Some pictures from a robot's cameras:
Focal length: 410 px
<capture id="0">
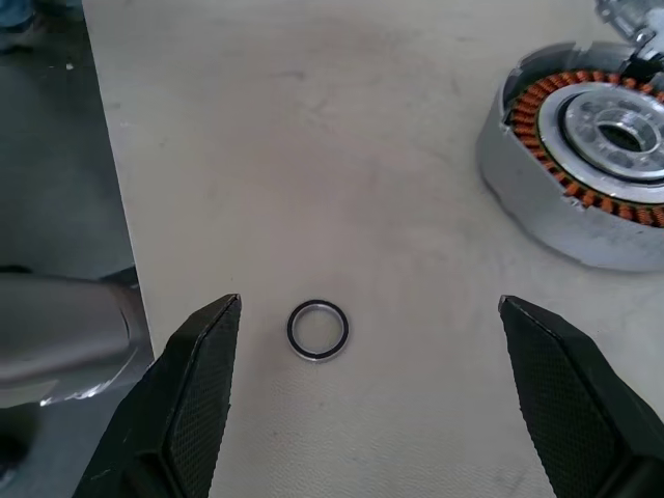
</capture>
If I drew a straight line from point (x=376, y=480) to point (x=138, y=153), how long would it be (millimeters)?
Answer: about 147 mm
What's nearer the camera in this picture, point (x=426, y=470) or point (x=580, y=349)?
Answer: point (x=580, y=349)
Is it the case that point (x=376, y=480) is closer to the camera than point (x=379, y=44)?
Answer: yes
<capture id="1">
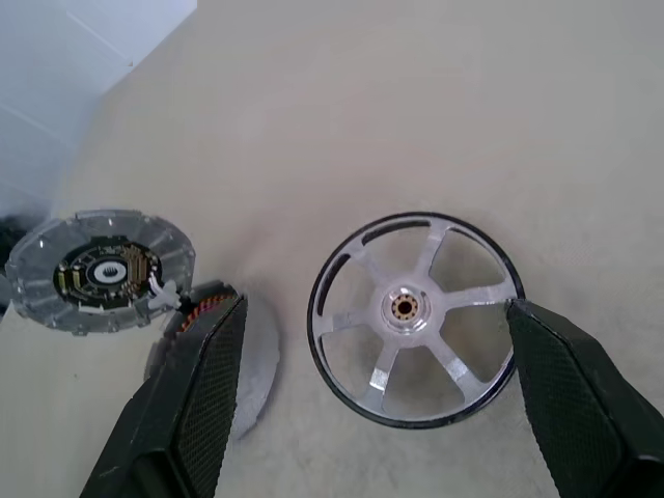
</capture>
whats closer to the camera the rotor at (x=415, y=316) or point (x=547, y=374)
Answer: point (x=547, y=374)
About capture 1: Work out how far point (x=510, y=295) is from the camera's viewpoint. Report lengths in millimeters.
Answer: about 142 mm
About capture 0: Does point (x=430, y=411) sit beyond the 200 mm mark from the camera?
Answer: no
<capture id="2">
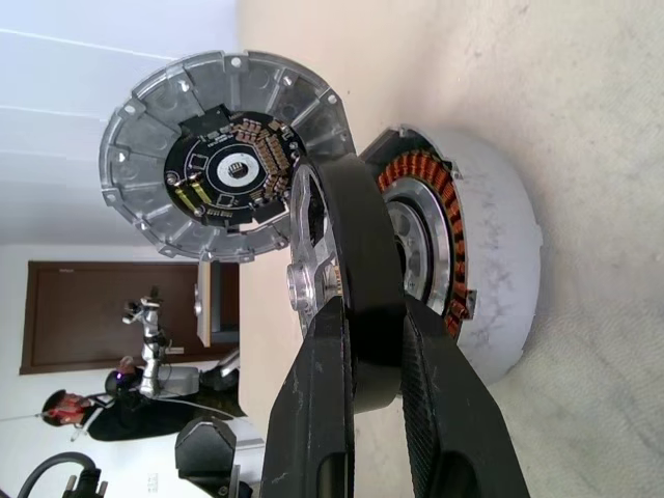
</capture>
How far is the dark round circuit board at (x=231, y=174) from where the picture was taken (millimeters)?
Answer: about 156 mm
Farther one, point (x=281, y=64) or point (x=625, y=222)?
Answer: point (x=281, y=64)
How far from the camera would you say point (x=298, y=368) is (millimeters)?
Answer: about 72 mm
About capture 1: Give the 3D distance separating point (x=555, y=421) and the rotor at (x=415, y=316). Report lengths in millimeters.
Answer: about 69 mm
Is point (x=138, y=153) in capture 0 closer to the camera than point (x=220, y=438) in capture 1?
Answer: no
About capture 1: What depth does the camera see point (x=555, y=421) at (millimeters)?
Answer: about 79 mm
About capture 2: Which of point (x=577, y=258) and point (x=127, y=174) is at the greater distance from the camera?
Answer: point (x=127, y=174)
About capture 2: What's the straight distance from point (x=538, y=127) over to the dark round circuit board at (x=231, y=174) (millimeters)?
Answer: about 105 mm
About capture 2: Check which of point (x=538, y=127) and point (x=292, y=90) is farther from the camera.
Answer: point (x=292, y=90)
